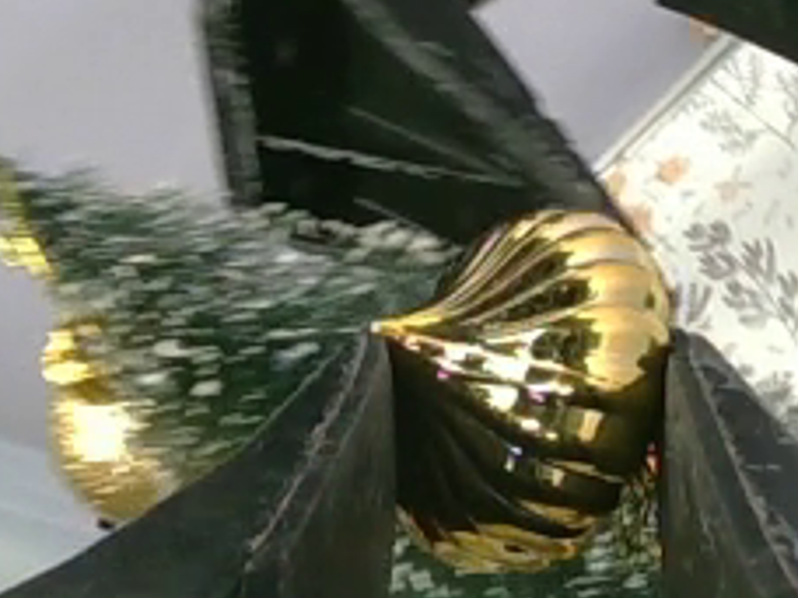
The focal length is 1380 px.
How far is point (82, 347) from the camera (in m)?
0.220
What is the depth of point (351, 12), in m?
0.228
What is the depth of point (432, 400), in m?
0.120
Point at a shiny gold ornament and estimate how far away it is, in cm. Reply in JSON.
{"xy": [533, 365], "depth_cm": 13.2}
